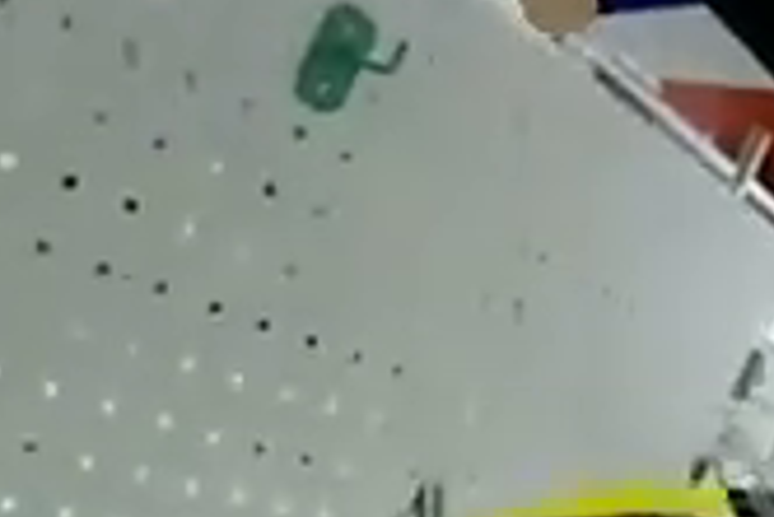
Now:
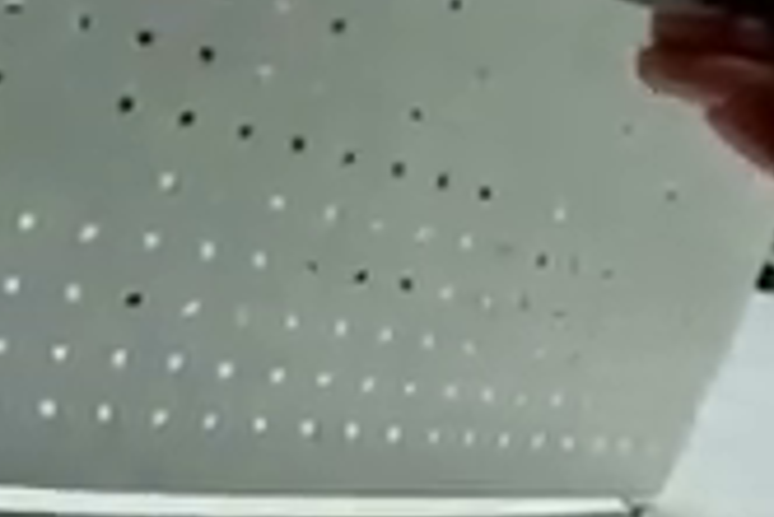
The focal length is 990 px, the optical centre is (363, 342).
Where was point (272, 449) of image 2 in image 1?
out of view
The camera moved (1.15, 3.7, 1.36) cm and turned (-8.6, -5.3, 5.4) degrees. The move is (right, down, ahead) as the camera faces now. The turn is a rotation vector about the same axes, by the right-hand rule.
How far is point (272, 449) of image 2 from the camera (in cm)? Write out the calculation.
Same point in image 1: out of view, so can't triangulate
Depth by eye ≈ 46.2 cm
